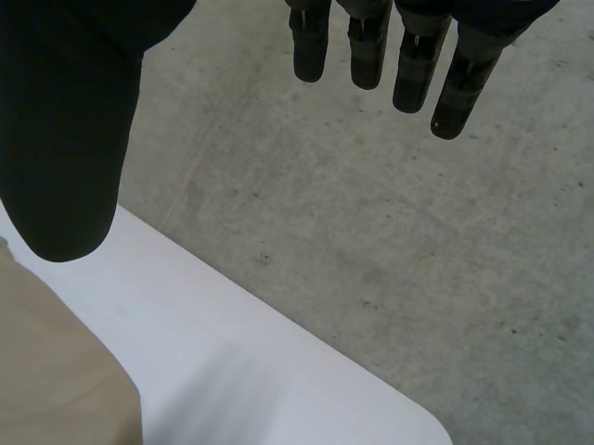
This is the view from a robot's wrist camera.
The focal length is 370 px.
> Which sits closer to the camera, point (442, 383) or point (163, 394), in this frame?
point (163, 394)
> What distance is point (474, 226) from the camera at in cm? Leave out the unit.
61.0
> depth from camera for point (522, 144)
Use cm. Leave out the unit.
57.8
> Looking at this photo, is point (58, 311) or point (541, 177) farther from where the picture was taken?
point (541, 177)
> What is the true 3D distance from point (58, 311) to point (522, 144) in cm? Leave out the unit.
67.8
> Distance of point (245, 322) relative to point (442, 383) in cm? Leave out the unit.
37.6
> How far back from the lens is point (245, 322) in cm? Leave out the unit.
60.0
